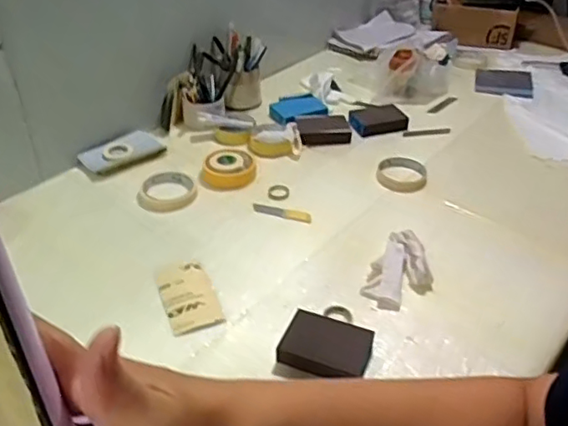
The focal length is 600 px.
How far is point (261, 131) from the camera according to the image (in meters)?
1.087

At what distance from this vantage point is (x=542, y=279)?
2.646 feet

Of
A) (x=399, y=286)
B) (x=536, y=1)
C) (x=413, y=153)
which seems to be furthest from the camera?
(x=536, y=1)

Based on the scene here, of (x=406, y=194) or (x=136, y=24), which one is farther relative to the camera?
(x=136, y=24)

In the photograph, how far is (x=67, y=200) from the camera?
0.929 m

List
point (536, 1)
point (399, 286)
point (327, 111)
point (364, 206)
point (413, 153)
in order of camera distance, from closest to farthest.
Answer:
1. point (399, 286)
2. point (364, 206)
3. point (413, 153)
4. point (327, 111)
5. point (536, 1)

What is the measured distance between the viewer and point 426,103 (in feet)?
3.998

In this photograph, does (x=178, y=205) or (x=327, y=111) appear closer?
(x=178, y=205)

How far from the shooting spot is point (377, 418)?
1.063 feet

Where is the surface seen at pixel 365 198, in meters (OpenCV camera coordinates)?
(0.129, -0.023, 0.951)

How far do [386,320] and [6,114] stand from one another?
0.632 metres

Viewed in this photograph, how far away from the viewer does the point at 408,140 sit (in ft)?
3.546

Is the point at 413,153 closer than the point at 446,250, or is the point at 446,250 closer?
the point at 446,250

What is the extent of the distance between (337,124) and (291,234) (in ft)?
0.970

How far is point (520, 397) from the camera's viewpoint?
362 millimetres

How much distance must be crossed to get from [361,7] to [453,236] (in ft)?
2.626

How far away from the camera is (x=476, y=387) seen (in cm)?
36.2

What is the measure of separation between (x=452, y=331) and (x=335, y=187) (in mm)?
320

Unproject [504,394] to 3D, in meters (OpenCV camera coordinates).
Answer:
(0.133, 0.110, 0.361)

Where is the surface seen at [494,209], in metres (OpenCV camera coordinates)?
(0.324, -0.006, 0.922)

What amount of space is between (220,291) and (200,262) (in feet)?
0.232

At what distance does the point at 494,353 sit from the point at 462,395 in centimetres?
39.1

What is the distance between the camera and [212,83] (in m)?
1.155
